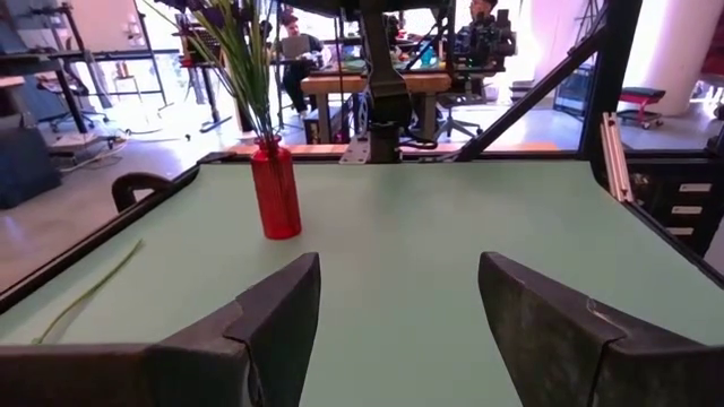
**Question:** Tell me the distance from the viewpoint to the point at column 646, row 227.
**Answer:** 46.3 cm or so.

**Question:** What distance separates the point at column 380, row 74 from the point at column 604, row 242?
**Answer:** It's about 41.2 cm.

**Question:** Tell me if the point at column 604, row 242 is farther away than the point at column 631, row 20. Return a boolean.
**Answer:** False

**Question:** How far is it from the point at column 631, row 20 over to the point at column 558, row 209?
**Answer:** Just about 29.8 cm.

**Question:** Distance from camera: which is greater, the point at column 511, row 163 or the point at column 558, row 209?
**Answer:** The point at column 511, row 163, it's more distant.

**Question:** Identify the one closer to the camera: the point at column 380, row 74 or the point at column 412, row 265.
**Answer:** Closer: the point at column 412, row 265

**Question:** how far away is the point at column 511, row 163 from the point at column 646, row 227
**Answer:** approx 25.0 cm

